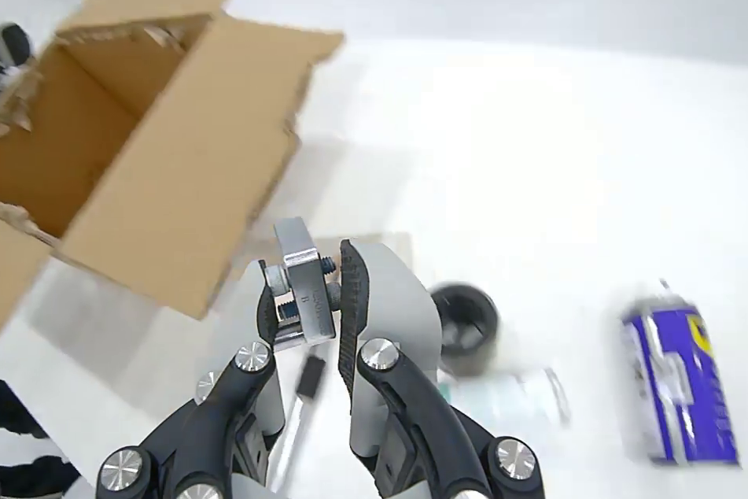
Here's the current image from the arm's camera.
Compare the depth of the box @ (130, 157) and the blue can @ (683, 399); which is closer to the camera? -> That's the blue can.
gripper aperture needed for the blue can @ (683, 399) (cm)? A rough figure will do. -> 4 cm, roughly.
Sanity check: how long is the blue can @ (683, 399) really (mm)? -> 94 mm, roughly.
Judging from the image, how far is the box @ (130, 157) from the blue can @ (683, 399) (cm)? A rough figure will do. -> They're about 38 cm apart.
